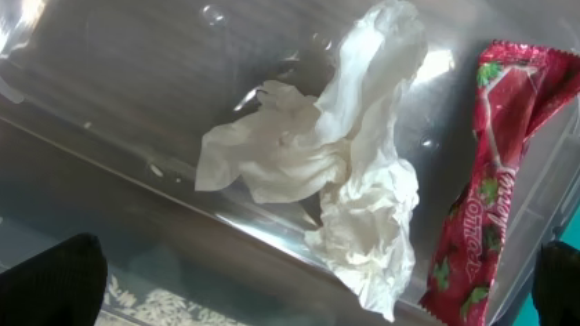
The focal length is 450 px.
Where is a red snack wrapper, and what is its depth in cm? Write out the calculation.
Location: (503, 183)
Edges: (433, 314), (546, 47)
Apparent size = sqrt((546 - 433)^2 + (314 - 47)^2) = 290 px
Real size: about 13.7 cm
Distance from the camera = focal length * real size / apparent size = 450 * 13.7 / 290 = 21.3 cm
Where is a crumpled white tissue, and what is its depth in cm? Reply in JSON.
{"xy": [341, 169], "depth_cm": 17.6}
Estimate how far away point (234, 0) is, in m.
0.21
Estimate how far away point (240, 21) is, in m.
0.21
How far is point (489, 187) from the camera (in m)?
0.20
